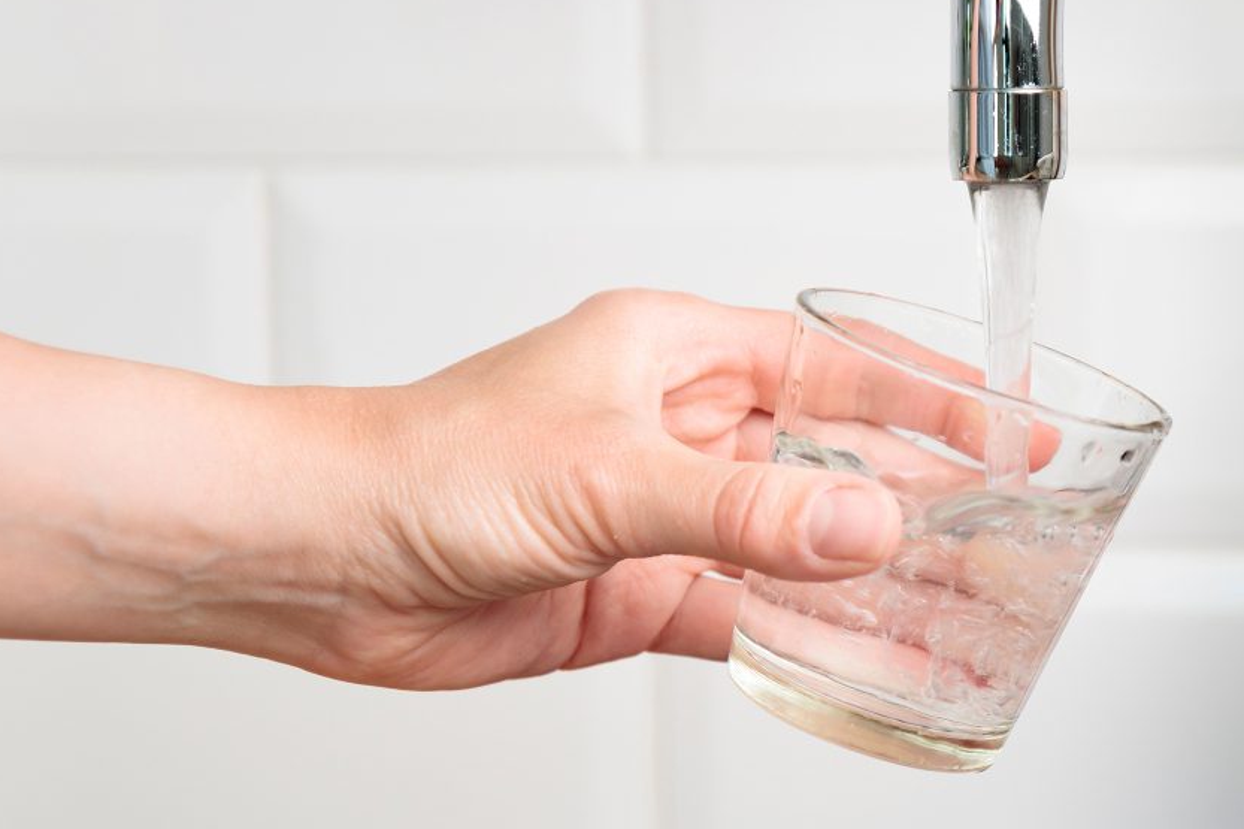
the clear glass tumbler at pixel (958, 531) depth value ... 54.9 cm.
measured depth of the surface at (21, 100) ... 78.6 cm.
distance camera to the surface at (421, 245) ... 78.5 cm.
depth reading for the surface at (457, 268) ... 78.5 cm.
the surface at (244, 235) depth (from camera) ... 78.9 cm.
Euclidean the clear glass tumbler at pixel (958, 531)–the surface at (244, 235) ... 32.2 cm.
